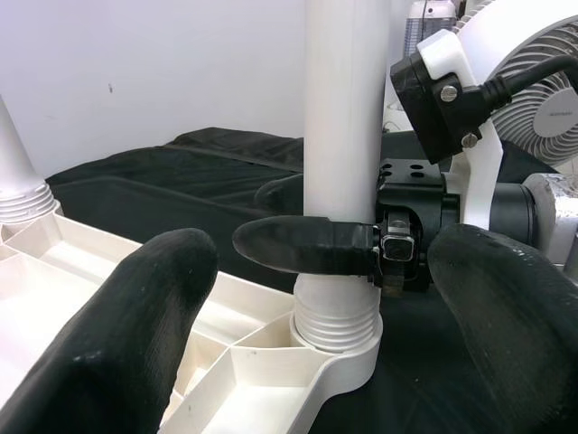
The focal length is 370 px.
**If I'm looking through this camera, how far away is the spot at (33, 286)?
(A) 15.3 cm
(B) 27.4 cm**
B

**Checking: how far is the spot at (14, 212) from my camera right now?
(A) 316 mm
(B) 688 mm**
A

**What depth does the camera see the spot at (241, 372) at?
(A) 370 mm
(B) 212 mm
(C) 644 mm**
B

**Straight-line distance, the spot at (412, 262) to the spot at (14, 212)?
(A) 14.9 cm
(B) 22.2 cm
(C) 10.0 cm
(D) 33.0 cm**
D

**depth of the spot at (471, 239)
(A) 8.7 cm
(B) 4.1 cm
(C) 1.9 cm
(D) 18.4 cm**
A

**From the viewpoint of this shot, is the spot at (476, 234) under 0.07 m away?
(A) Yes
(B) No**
B

